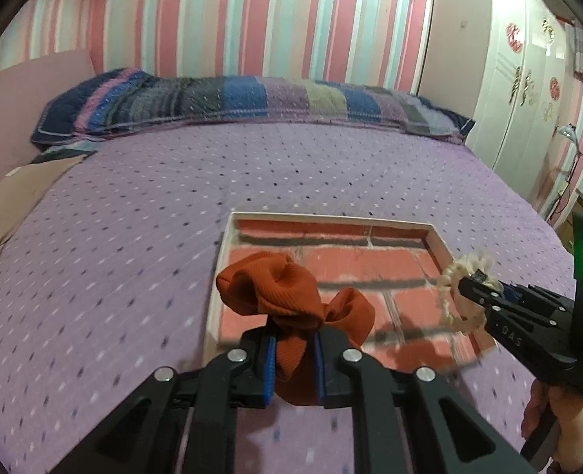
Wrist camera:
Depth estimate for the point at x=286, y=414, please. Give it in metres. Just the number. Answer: 0.174
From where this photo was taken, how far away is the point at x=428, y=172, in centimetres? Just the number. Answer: 63.5
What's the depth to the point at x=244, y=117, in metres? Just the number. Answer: 0.794
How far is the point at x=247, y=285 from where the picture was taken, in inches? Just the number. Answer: 4.0
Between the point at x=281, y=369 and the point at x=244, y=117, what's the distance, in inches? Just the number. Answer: 34.5
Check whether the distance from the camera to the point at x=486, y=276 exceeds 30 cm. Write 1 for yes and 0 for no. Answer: 0
